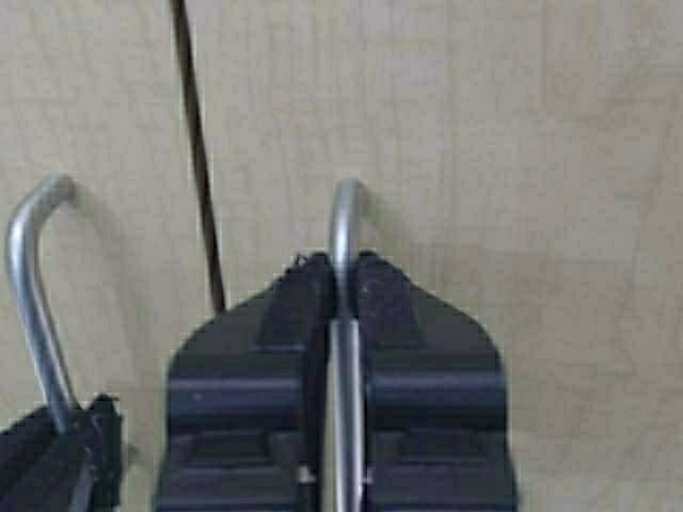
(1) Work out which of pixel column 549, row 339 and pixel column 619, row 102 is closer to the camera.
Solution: Pixel column 619, row 102
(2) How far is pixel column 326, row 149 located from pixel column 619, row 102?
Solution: 2.8 inches
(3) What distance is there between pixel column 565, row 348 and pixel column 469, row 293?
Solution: 1.4 inches
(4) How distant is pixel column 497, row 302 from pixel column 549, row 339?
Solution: 0.9 inches
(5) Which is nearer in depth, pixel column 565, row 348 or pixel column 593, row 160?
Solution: Pixel column 593, row 160
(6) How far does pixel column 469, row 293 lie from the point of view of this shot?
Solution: 7.6 inches
